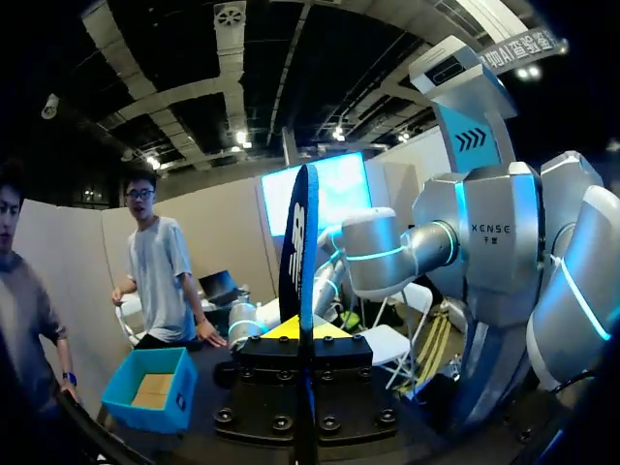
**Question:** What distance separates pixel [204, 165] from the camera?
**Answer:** 20.1 ft.

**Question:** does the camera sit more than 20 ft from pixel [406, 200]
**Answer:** No.

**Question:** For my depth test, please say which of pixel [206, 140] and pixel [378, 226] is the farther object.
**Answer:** Pixel [206, 140].

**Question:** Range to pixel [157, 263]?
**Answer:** 2.7 ft.

